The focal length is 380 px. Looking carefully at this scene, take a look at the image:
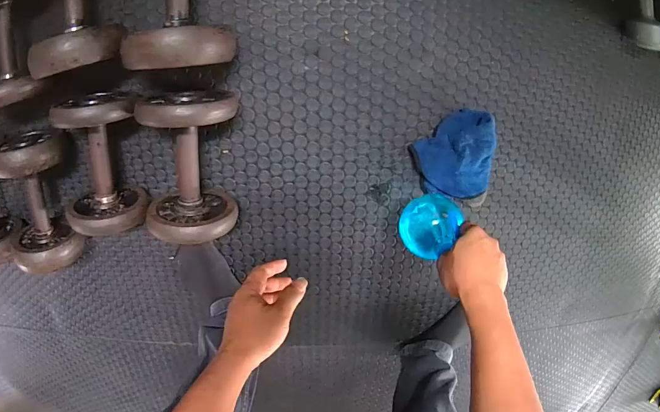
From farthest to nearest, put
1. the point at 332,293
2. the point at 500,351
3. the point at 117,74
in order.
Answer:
the point at 332,293
the point at 117,74
the point at 500,351

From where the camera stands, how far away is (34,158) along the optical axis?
436 millimetres

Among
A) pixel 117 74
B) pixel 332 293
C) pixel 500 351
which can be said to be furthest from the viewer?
pixel 332 293

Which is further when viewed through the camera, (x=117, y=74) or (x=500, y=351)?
(x=117, y=74)

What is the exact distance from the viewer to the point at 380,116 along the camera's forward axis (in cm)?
57.9

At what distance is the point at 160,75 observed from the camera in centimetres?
52.2

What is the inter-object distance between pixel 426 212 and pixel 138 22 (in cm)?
52.1

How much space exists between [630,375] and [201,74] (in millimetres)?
1737

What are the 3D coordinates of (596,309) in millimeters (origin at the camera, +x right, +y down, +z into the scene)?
(741, 256, 838)

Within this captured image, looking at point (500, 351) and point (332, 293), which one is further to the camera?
point (332, 293)

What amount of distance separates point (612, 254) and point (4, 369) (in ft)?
5.736

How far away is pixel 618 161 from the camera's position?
64.9 cm

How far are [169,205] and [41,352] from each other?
682mm

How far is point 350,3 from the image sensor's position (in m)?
0.503

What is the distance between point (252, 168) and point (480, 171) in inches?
14.24

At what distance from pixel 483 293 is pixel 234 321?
254 millimetres

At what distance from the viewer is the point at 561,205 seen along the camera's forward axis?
676mm

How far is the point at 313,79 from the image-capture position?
0.547 meters

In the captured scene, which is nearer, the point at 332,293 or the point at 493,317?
the point at 493,317

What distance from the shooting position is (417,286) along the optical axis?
2.367 feet

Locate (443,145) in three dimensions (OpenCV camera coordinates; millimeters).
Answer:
(178, -97, 582)

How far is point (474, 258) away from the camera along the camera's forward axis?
1.282 feet

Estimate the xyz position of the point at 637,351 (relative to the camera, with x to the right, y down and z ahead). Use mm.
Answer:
(1169, 490, 1004)
